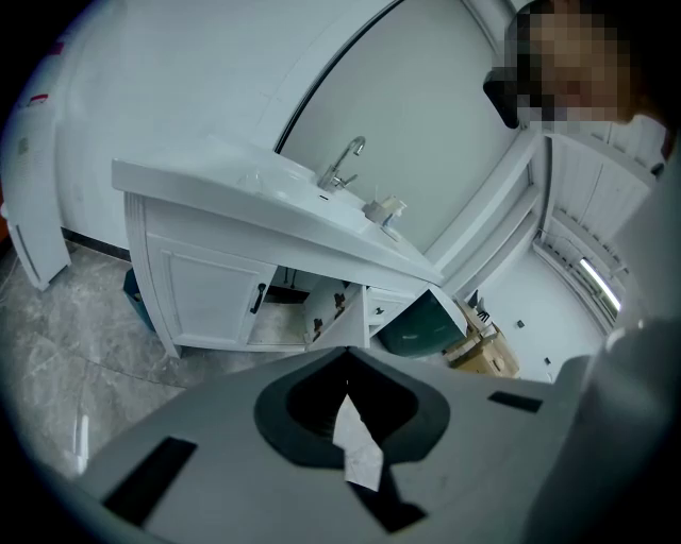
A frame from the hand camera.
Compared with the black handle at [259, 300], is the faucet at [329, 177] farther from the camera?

yes

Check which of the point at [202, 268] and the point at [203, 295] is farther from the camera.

point at [203, 295]

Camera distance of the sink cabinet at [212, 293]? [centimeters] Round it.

33

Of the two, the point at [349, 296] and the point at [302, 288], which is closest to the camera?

point at [349, 296]

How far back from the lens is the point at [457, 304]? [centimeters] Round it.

178

